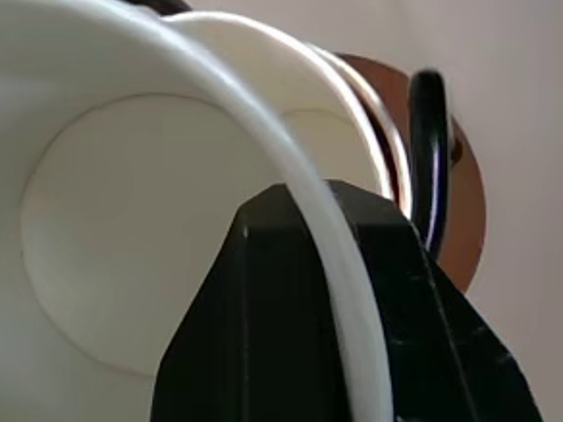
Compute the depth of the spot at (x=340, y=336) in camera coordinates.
63 mm

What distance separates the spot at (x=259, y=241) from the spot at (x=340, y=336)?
11 mm

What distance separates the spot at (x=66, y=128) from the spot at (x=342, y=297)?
77 mm

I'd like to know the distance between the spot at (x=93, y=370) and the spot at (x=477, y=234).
152 mm

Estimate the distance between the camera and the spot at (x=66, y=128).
125 mm

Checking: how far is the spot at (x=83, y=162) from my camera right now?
127 mm

